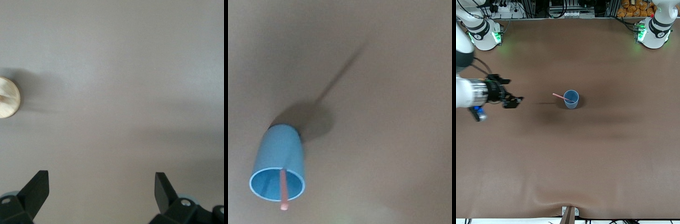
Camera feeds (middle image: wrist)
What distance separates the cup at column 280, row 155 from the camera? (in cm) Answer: 44.8 centimeters
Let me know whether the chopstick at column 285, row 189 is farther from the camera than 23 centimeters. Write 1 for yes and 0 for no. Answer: 1
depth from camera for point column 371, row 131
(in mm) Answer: 545 millimeters
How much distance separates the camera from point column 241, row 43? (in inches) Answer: 16.9 inches
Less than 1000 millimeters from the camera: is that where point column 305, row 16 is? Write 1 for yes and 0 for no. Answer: 1
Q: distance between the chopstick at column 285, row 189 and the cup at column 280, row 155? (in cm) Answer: 5.0 centimeters
